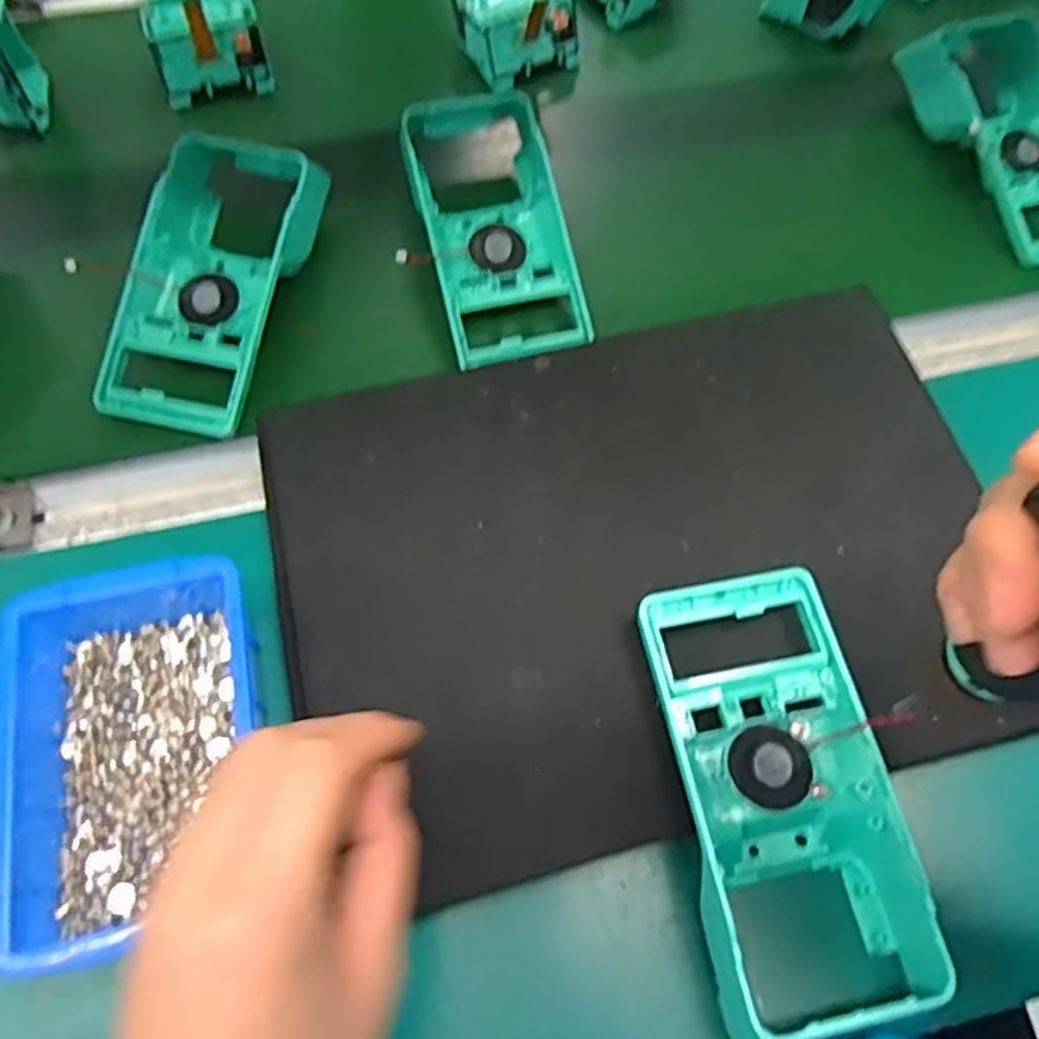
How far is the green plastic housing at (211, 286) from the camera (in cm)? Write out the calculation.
Edges: (252, 141), (169, 429)
Physical size ~ 17.2 cm
Apparent size = sqrt((252 - 169)**2 + (429 - 141)**2) = 300 px
Focal length ~ 800 px
Distance from the camera = focal length * physical size / apparent size = 800 * 17.2 / 300 = 45.9 cm
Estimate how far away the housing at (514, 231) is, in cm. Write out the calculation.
Edges: (457, 97), (524, 358)
Physical size ~ 16.0 cm
Apparent size = sqrt((524 - 457)**2 + (358 - 97)**2) = 269 px
Distance from the camera = focal length * physical size / apparent size = 800 * 16.0 / 269 = 47.6 cm
